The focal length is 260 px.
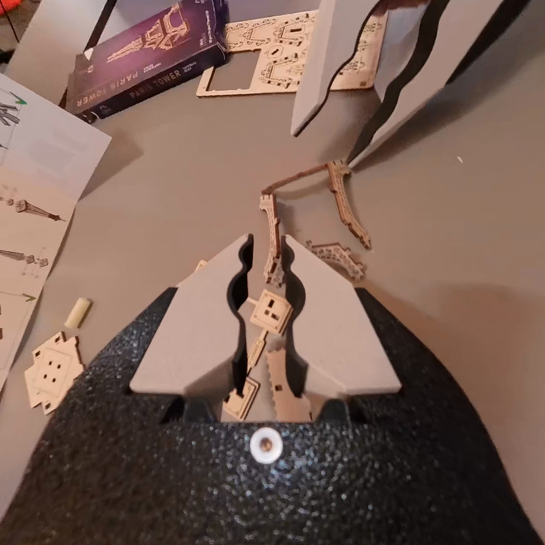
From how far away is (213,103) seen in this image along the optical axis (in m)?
0.247

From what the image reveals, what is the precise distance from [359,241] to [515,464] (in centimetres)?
13.9

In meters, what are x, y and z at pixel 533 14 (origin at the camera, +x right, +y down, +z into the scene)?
(0.184, -0.183, 0.184)

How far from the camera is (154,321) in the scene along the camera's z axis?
8.2 centimetres

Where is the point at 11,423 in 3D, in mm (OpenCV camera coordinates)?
(-221, 127, 221)

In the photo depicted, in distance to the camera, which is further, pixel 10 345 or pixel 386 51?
pixel 10 345

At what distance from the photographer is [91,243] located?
24.6cm

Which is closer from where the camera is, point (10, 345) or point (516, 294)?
point (516, 294)

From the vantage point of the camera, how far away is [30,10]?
77.71 inches

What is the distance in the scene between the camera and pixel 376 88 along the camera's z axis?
203 mm

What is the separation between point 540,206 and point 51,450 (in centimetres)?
24.0

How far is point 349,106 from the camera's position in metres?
0.207

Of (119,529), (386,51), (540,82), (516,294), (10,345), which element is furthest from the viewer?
(10,345)

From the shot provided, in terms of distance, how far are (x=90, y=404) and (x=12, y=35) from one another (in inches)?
131.58

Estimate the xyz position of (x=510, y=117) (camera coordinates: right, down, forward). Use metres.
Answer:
(0.156, -0.103, 0.173)

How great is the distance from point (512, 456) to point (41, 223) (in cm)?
38.1

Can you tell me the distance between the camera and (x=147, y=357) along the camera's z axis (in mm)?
71

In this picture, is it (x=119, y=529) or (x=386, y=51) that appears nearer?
(x=119, y=529)

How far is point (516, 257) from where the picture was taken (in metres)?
0.155

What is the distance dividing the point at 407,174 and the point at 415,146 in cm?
2.2

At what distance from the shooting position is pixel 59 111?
0.201m

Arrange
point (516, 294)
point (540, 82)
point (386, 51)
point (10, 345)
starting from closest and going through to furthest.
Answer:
point (516, 294) < point (540, 82) < point (386, 51) < point (10, 345)

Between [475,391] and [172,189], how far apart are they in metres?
0.261
